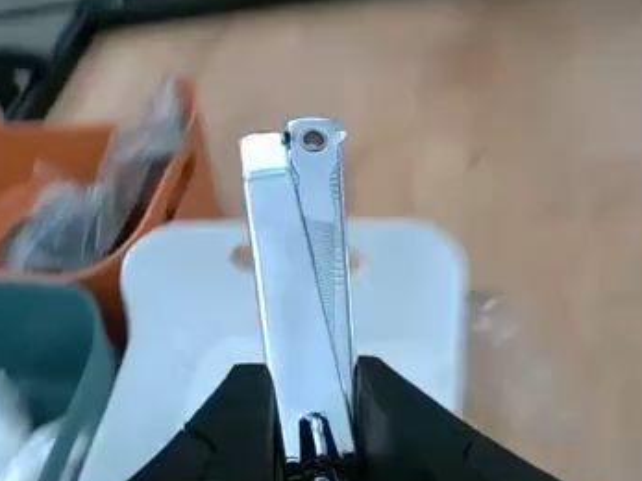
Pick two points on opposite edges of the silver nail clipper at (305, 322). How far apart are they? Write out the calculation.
Real size ≈ 1.5 cm
Endpoints: (261, 325), (350, 321)
Size in pixels = √((350 - 261)² + (325 - 321)²) = 89 px
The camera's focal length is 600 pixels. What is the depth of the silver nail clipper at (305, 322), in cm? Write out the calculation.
Distance from the camera = focal length · real size / size in pixels = 600 · 1.5 / 89 = 10.1 cm
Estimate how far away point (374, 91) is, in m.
0.40
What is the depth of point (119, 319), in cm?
26.5
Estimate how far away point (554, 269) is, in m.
0.29
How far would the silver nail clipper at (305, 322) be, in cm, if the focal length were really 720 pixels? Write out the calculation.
Distance from the camera = focal length · real size / size in pixels = 720 · 1.5 / 89 = 12.1 cm
